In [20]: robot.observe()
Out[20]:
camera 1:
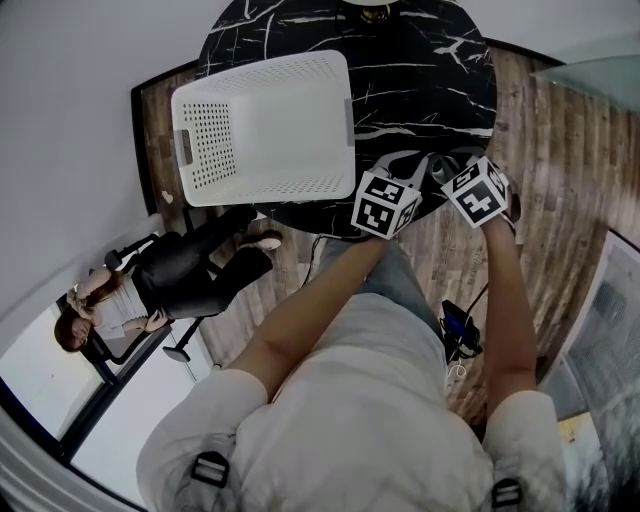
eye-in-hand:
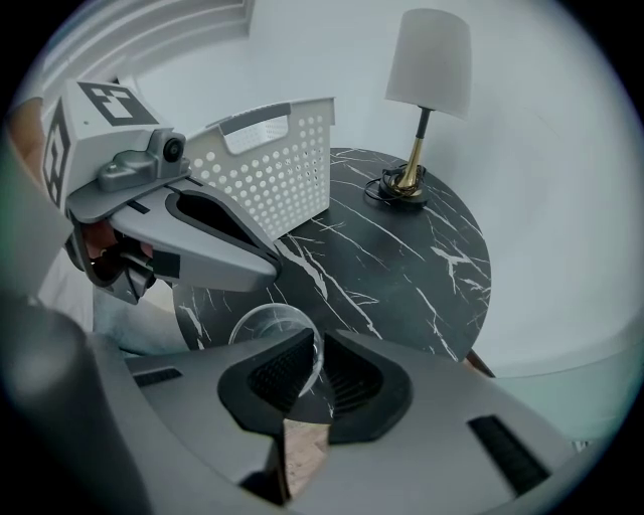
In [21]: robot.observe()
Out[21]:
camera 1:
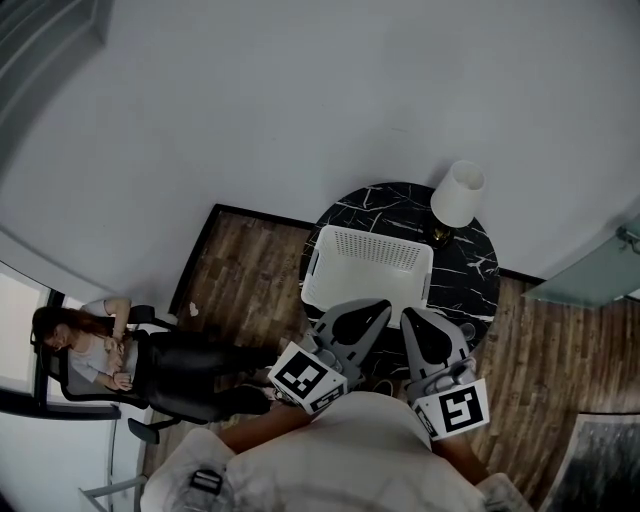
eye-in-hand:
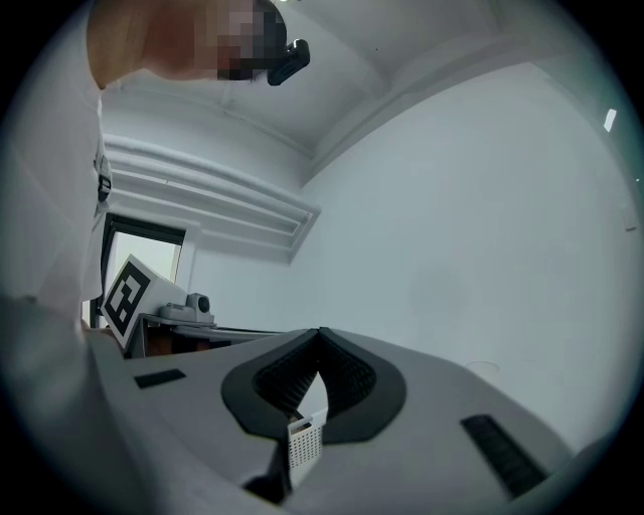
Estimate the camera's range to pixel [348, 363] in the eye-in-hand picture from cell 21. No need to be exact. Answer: 73 mm
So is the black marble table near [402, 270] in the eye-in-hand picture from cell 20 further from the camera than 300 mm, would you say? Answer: no
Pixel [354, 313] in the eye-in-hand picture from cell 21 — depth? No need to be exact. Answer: 859 mm
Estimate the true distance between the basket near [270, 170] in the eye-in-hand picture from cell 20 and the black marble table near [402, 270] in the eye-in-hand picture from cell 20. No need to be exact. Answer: 254 mm
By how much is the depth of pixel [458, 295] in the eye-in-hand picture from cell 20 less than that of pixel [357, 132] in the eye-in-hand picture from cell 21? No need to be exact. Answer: 1110 mm
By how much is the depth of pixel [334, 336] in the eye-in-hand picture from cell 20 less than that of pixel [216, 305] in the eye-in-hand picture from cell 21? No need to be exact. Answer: 995 mm
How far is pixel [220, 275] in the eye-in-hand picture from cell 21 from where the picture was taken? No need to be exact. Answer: 1158 mm
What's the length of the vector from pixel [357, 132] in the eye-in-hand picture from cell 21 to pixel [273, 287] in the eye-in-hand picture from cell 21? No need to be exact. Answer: 1815 mm
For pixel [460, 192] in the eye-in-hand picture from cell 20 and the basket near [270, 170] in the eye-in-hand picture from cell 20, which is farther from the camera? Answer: pixel [460, 192] in the eye-in-hand picture from cell 20
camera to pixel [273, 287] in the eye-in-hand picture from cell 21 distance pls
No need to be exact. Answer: 1437 mm
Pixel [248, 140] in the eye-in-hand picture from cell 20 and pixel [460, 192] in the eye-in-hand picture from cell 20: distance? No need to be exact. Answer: 558 mm
